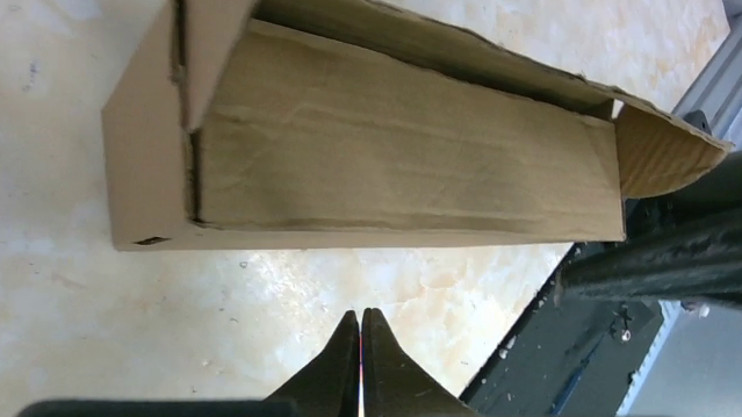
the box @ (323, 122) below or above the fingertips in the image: above
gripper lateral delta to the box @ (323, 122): 0.010m left
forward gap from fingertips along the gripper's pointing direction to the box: 0.024m
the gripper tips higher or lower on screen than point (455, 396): higher
